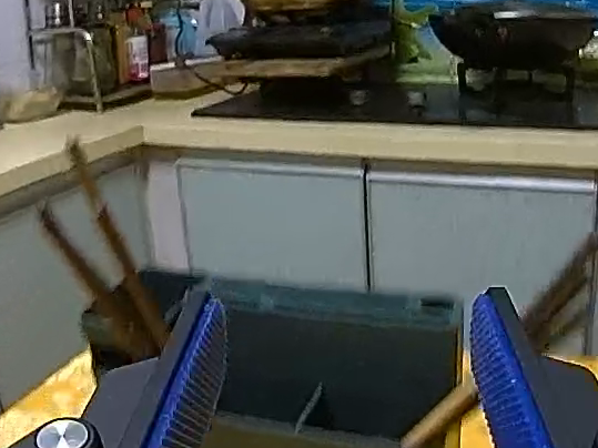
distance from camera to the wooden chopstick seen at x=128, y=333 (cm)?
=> 32.4 centimeters
